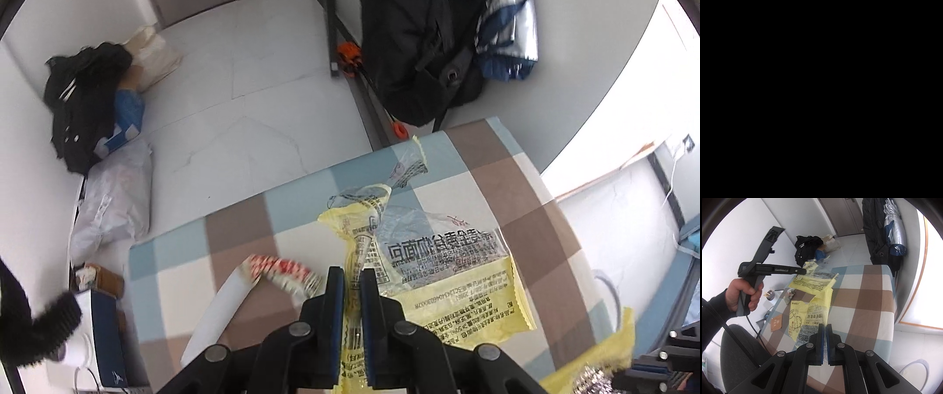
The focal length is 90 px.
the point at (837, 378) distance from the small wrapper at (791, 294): 34 centimeters
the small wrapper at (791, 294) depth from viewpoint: 37 centimeters
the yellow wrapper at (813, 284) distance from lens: 22 centimeters
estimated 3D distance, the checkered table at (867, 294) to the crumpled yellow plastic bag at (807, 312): 16 centimeters
